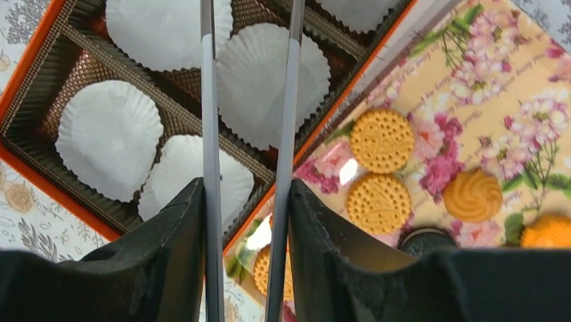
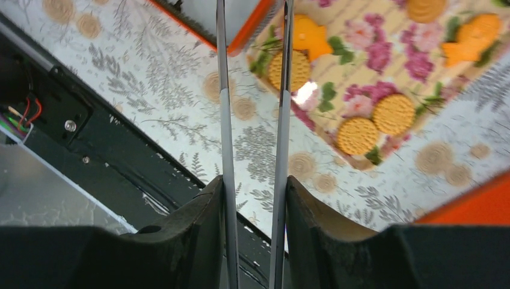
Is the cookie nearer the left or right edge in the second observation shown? Right.
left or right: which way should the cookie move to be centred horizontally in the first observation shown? Left.
